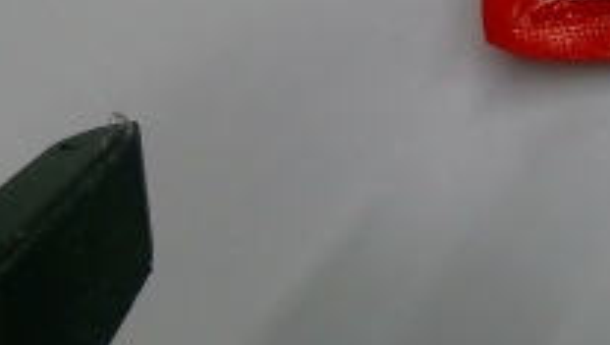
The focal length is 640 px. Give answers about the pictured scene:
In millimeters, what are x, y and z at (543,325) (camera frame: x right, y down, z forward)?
(47, 30, 126)

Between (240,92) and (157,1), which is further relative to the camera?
(157,1)

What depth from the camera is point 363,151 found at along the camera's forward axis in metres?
0.151

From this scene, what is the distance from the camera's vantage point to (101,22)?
7.42 inches

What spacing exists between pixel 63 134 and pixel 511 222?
4.57 inches

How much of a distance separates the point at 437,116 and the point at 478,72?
0.016 meters

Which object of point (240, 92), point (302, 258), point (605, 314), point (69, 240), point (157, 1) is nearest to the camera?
point (69, 240)

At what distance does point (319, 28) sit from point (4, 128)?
3.52 inches

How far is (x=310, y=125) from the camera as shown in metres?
0.158

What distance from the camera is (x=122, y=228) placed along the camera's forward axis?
8.6 cm

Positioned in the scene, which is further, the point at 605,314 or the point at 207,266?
the point at 207,266

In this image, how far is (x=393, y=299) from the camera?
136 mm

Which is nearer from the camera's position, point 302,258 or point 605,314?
point 605,314

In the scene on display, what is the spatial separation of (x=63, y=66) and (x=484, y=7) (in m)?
0.117

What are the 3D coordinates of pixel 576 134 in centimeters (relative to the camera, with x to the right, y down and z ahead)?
(6.2, -0.9, 14.1)

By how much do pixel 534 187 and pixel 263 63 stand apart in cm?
7.6

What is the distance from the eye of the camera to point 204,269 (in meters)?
0.148

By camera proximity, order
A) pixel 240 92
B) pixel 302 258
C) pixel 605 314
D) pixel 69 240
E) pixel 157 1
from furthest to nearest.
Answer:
pixel 157 1 > pixel 240 92 > pixel 302 258 > pixel 605 314 > pixel 69 240

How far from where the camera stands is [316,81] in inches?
6.40

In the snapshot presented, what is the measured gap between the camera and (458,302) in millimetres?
132

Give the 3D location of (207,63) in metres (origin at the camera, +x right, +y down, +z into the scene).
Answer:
(-0.026, -0.030, 0.173)

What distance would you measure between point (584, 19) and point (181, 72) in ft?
0.341

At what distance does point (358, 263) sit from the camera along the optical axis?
0.140 metres
